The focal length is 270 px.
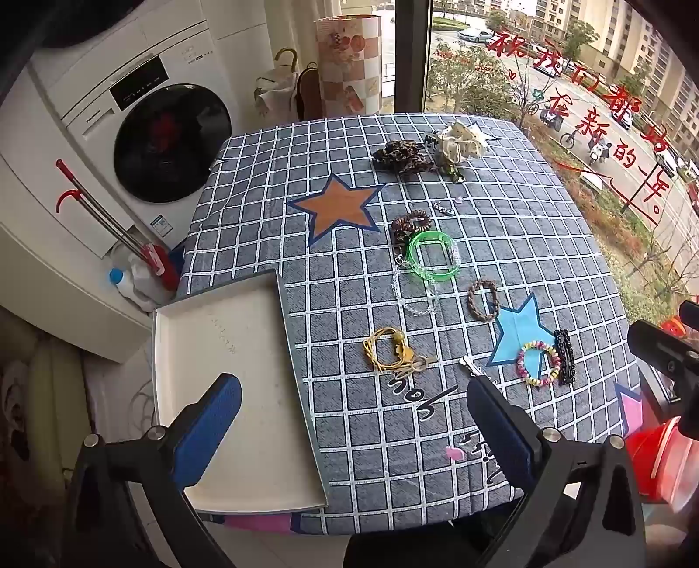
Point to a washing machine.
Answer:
(144, 127)

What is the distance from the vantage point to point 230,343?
0.333 m

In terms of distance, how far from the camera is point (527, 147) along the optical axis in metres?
0.484

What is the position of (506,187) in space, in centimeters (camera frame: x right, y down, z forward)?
(29.7, -21.4, 42.6)

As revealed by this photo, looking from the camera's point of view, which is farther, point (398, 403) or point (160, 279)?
point (160, 279)

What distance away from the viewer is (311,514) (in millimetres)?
244

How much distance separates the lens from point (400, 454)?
270mm

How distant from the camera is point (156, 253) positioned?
0.903 m

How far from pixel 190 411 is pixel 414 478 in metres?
0.276

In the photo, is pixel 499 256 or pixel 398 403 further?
pixel 499 256

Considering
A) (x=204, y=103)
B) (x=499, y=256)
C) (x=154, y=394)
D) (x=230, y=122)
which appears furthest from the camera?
(x=230, y=122)

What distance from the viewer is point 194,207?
1023 millimetres

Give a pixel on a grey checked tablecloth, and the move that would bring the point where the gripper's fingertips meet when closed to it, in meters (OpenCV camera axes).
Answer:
(503, 245), offset (0.238, -0.119, 0.243)

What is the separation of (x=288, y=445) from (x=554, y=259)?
1.592ft

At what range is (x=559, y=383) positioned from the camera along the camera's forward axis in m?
0.281

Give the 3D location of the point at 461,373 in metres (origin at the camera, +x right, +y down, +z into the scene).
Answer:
(0.134, 0.092, 0.303)

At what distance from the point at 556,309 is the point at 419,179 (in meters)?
0.318

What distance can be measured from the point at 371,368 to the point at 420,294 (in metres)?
0.116

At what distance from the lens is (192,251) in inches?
15.63
